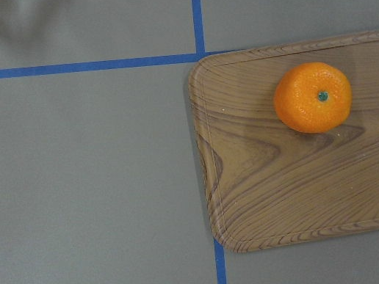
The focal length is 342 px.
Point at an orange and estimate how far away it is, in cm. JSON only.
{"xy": [311, 98], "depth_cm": 32.2}
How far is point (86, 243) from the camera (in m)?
0.371
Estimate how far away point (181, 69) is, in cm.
38.3
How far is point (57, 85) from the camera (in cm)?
37.9
